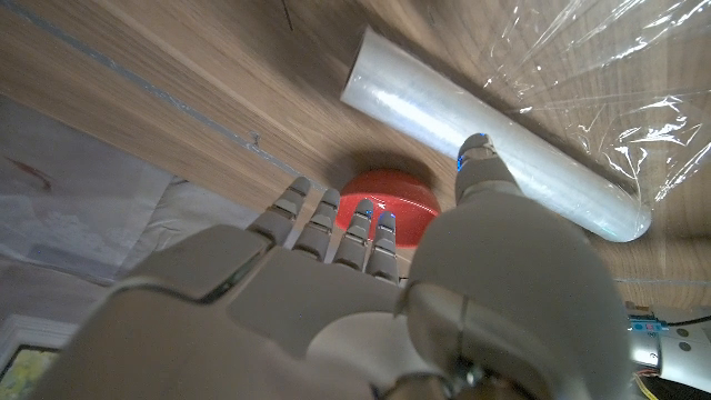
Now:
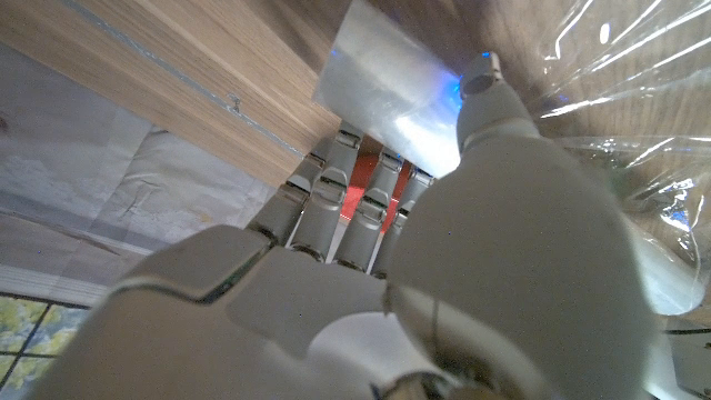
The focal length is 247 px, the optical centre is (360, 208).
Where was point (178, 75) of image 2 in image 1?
[206, 121]
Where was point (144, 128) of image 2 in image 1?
[166, 179]
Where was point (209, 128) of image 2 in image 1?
[227, 170]
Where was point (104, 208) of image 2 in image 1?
[129, 255]
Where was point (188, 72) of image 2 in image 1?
[215, 118]
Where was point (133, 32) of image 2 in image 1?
[174, 90]
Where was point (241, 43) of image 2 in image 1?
[265, 84]
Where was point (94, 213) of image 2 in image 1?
[120, 261]
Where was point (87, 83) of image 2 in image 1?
[120, 145]
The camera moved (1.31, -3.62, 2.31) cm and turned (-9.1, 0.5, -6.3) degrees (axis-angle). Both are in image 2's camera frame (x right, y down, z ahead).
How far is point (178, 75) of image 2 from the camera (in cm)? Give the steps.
Same point in image 1: (206, 121)
Lens distortion: small, but non-square pixels can throw off triangulation
Estimated depth ≈ 25.9 cm
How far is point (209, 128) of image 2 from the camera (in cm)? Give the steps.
Same point in image 1: (227, 170)
Lens distortion: small
With the camera's turn undone = (227, 170) rotated by (9.1, -0.5, 6.3) degrees = (226, 113)
Disparity in x = 226 - 209 = 17 px
Pixels from centre = 226 - 360 = -134 px
Depth = (focal length × move right - pixels from centre × move ahead) / disparity = (247 × 1.31 - (-134) × 2.31) / 17 = (323.57 - (-309.54)) / 17 = 633.11 / 17 = 37.2 cm
